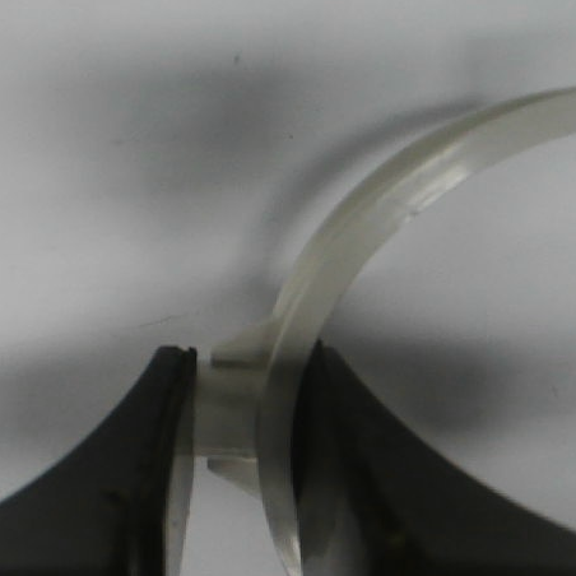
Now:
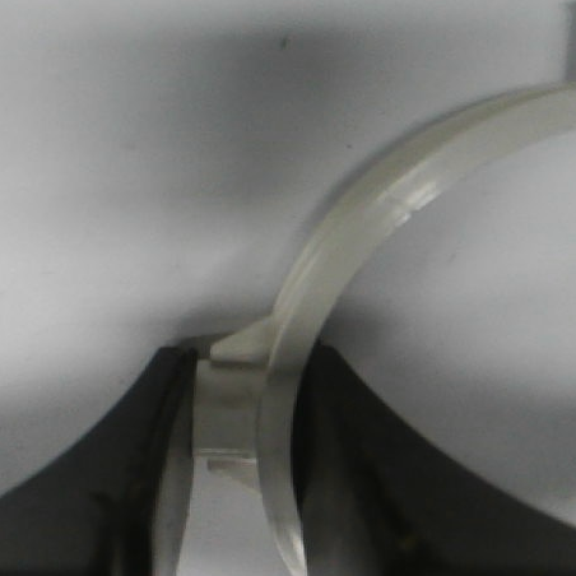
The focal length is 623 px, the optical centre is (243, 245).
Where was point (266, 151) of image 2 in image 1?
[233, 144]
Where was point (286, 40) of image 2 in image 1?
[244, 58]
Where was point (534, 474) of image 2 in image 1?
[456, 390]
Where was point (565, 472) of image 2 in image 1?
[479, 387]
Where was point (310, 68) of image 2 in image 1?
[263, 79]
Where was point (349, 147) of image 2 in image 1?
[297, 138]
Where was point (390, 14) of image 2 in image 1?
[322, 36]
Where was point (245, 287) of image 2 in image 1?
[222, 251]
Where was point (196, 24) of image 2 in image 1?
[175, 49]
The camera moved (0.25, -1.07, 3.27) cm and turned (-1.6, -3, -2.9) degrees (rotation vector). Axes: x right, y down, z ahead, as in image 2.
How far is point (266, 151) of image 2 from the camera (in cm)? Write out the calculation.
Same point in image 1: (233, 144)
Lens distortion: small
Corrected for the turn = (233, 144) rotated by (1.6, 3, 2.9) degrees = (271, 126)
Parallax in y = 126 - 151 = -25 px
Pixels from centre = 126 - 245 = -119 px
Depth = (focal length * move down - pixels from centre * move ahead) / parallax = (623 * (-1.07) - (-119) * 3.27) / (-25) = (-666.61 - (-389.13)) / (-25) = -277.48 / (-25) = 11.1 cm
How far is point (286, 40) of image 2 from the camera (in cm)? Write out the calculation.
Same point in image 1: (244, 58)
Lens distortion: small
Corrected for the turn = (244, 58) rotated by (1.6, 3, 2.9) degrees = (287, 40)
Parallax in x = 287 - 286 = 1 px, too small to triangulate
Estimated depth ≈ 11.2 cm
